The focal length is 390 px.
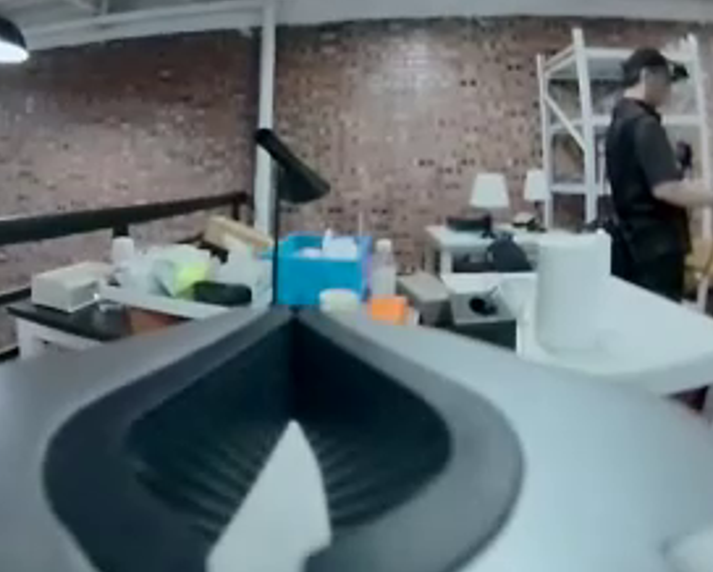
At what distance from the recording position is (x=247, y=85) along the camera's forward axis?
8.976 feet

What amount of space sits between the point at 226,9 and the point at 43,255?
2.937 metres

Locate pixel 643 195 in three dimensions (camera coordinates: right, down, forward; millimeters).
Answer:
(1094, -250, 1362)

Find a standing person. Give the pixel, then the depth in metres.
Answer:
(648,161), 1.284 metres

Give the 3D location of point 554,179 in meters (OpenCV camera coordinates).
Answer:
(1.482, -0.685, 2.785)

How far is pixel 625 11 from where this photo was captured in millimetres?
2388

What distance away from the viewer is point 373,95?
2700 mm

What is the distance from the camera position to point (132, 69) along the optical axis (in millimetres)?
2731

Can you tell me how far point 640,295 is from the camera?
1.135 metres

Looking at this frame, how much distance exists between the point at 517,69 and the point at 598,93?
65.2cm

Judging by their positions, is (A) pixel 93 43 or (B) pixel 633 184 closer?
(B) pixel 633 184

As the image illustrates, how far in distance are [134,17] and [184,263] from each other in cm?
300.7

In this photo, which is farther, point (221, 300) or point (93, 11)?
point (93, 11)

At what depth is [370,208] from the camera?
9.521 feet

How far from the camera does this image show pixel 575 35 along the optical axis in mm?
1955

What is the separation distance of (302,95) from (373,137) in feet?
2.104

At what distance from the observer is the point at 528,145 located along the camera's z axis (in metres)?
2.739

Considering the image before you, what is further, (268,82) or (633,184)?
(268,82)
